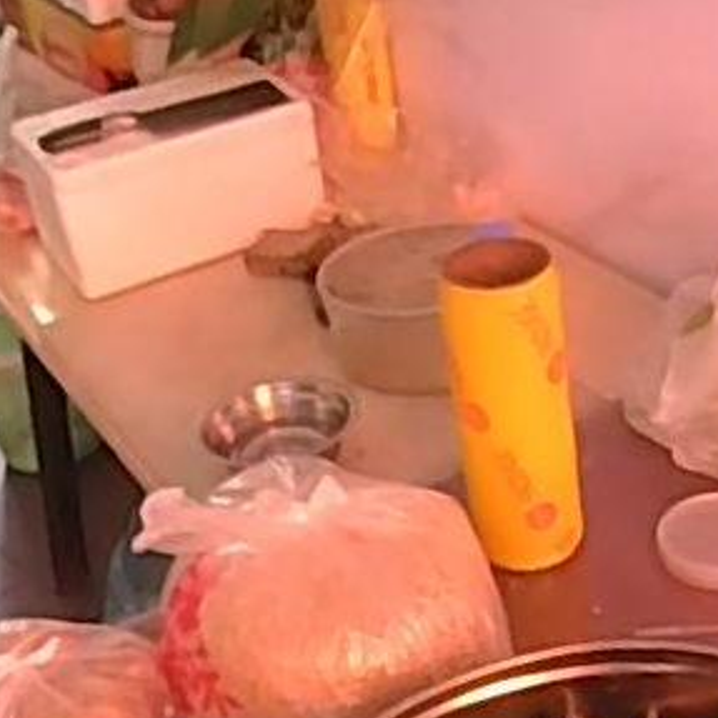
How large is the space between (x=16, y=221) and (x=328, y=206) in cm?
42.6

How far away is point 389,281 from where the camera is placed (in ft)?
5.038

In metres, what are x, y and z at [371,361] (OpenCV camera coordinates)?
(0.014, 0.003, 1.547)

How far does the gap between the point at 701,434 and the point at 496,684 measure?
379 millimetres

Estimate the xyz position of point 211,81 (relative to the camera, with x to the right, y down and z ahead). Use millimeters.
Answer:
(-184, -351, 1909)

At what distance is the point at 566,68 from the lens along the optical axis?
1.667m

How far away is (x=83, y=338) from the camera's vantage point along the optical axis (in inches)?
68.62

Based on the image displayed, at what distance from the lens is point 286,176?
188.5 centimetres

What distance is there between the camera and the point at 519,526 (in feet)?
3.919

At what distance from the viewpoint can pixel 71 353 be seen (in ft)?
5.682

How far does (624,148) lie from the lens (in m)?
1.617

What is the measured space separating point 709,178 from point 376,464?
1.505 feet

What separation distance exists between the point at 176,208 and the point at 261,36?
299 millimetres

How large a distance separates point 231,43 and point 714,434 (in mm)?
1024

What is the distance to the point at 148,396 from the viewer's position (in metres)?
1.623

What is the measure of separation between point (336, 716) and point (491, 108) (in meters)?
1.029

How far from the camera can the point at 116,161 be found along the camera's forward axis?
183.3 centimetres

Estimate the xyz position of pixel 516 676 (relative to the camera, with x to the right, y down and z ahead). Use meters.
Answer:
(0.107, 0.217, 0.992)
